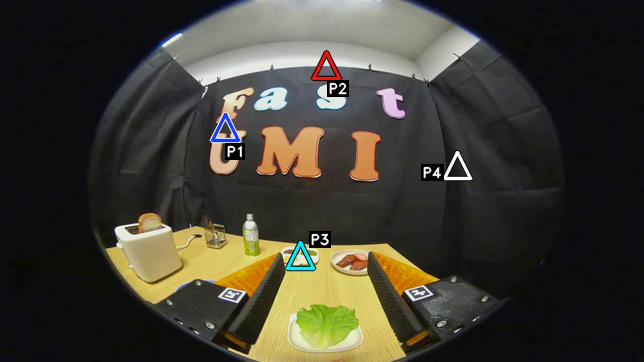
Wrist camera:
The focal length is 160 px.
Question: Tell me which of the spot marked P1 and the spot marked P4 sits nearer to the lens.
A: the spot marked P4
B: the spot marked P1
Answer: A

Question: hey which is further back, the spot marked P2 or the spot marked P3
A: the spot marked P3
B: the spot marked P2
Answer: B

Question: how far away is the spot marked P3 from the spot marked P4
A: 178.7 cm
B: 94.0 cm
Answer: B

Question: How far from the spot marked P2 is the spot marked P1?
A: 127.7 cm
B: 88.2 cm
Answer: B

